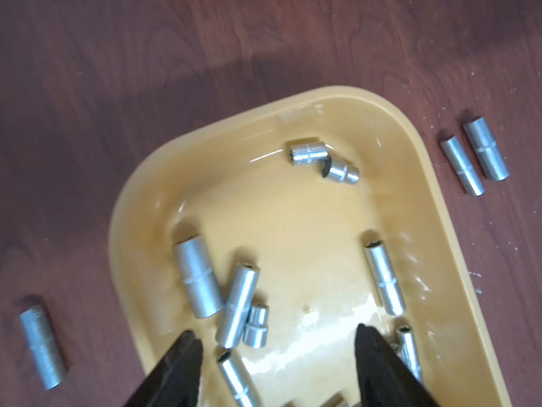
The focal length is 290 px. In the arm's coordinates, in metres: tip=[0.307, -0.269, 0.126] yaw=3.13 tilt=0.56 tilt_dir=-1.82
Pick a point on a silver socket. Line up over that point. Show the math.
Silver socket: pixel (195, 265)
Spot straight below the gripper: (260, 259)
Gap right in the image ~ -0.042 m
Gap up in the image ~ 0.002 m
Image right, in the arm's axes = (cos(yaw), sin(yaw)) = (cos(3.13), sin(3.13)) = (-1.000, 0.012)
Image up, in the arm's axes = (-sin(yaw), cos(yaw)) = (-0.012, -1.000)
Move = gap right * image right + gap up * image up = -0.042 * (-1.000, 0.012) + 0.002 * (-0.012, -1.000) = (0.042, -0.003) m
Target = tip + move = (0.307, -0.269) + (0.042, -0.003) = (0.349, -0.272) m
Distance to move = sqrt(0.042**2 + (-0.003)**2) = 0.042 m
Lined up to begin with (within 0.02 m)? 0.042 >= 0.02, so no
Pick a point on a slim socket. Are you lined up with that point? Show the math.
Slim socket: pixel (383, 272)
Spot straight below the gripper: (260, 259)
Gap right in the image ~ 0.087 m
Gap up in the image ~ -0.010 m
Image right, in the arm's axes = (cos(yaw), sin(yaw)) = (cos(3.13), sin(3.13)) = (-1.000, 0.012)
Image up, in the arm's axes = (-sin(yaw), cos(yaw)) = (-0.012, -1.000)
Move = gap right * image right + gap up * image up = 0.087 * (-1.000, 0.012) + (-0.010) * (-0.012, -1.000) = (-0.087, 0.011) m
Target = tip + move = (0.307, -0.269) + (-0.087, 0.011) = (0.220, -0.258) m
Distance to move = sqrt((-0.087)**2 + 0.011**2) = 0.088 m
Lined up (within 0.02 m)? 0.088 >= 0.02, so no
